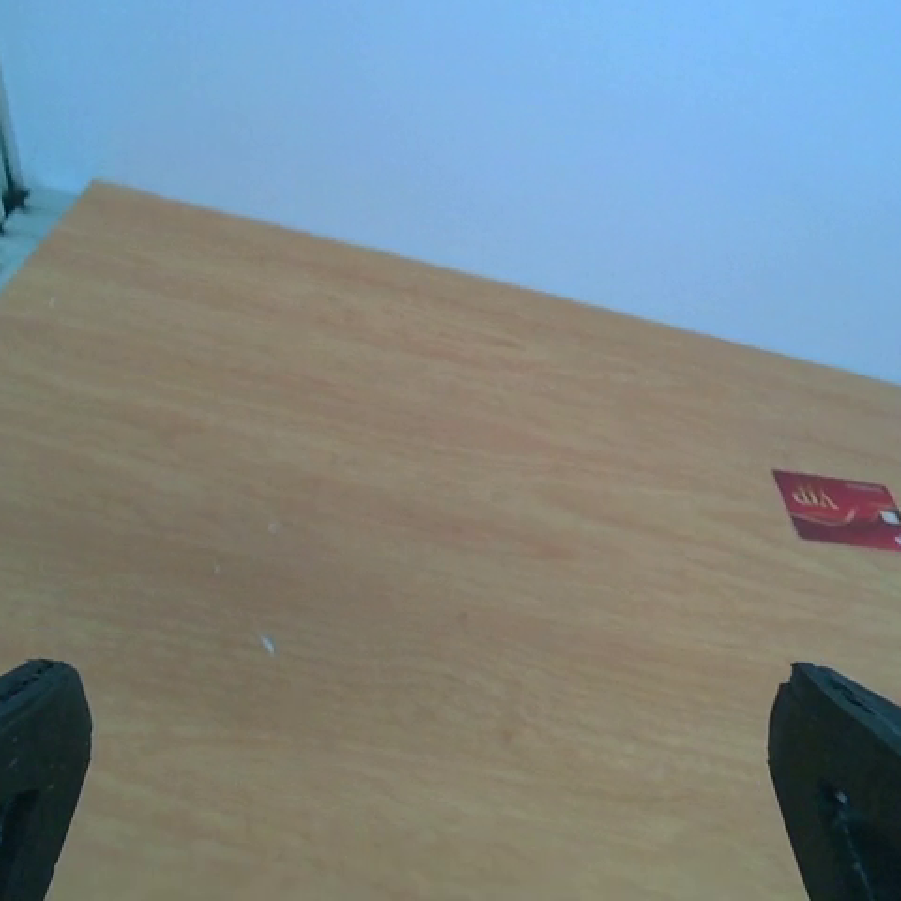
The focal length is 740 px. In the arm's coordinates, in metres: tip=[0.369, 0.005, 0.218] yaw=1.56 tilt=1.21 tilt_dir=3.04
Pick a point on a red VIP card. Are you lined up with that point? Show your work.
Red VIP card: pixel (839, 511)
Going straight down, the gripper lands: below the image
Gap right in the image ≈ 0.306 m
Gap up in the image ≈ 0.243 m
Image right, in the arm's axes = (cos(yaw), sin(yaw)) = (cos(1.56), sin(1.56)) = (0.011, 1.000)
Image up, in the arm's axes = (-sin(yaw), cos(yaw)) = (-1.000, 0.011)
Move = gap right × image right + gap up × image up = 0.306 × (0.011, 1.000) + 0.243 × (-1.000, 0.011) = (-0.240, 0.309) m
Target = tip + move = (0.369, 0.005) + (-0.240, 0.309) = (0.129, 0.314) m
Length of the move = √((-0.240)² + 0.309²) = 0.391 m
Lined up (within 0.02 m)? 0.391 ≥ 0.02, so no
